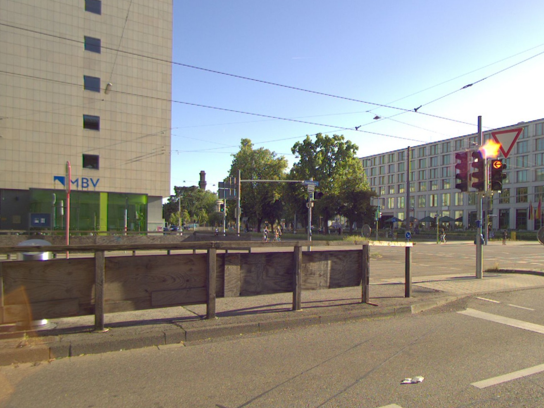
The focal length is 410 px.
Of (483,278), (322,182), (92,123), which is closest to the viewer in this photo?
(483,278)

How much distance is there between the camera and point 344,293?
305 inches

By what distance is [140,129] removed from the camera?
38.9 metres

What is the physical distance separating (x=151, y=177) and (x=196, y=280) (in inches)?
1384

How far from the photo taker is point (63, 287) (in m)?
4.98

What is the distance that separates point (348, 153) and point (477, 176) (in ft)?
183

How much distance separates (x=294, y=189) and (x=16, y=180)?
4360 cm

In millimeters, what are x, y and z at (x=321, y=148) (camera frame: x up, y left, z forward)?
(8486, -8010, 65480)

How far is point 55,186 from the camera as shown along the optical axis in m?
35.7

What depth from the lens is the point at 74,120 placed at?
3642 centimetres

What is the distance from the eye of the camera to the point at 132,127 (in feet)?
127

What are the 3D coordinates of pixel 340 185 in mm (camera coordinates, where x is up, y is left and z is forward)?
(2556, -9908, 58088)

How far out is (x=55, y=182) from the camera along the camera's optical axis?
35.6 m

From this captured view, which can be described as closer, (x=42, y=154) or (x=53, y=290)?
(x=53, y=290)

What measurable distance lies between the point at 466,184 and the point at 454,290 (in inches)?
144

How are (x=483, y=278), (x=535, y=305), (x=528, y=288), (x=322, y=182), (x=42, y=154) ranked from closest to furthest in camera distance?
(x=535, y=305)
(x=528, y=288)
(x=483, y=278)
(x=42, y=154)
(x=322, y=182)

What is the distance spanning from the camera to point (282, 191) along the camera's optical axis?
244 ft

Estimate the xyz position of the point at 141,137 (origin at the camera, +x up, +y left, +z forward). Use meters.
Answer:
(5.90, 12.10, 38.91)

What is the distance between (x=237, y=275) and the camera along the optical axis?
6.02 meters

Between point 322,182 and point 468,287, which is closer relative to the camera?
point 468,287

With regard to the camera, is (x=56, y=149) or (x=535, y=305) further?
(x=56, y=149)

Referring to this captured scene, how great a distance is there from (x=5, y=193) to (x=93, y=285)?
34993 mm

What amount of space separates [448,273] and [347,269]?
6085 millimetres
